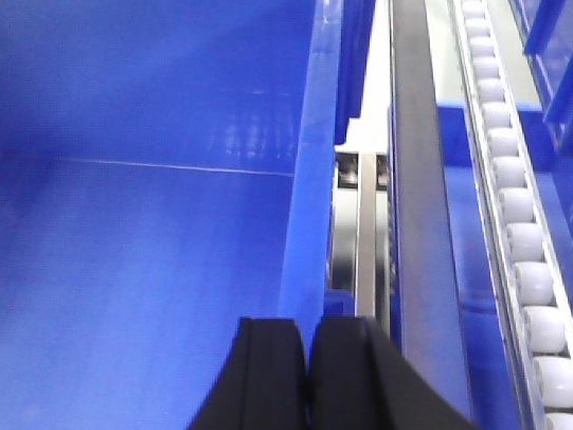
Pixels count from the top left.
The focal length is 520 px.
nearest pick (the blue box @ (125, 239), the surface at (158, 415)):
The surface at (158, 415).
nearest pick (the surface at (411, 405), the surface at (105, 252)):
The surface at (411, 405).
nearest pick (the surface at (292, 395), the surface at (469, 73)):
The surface at (292, 395).
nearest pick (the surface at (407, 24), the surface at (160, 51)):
The surface at (160, 51).
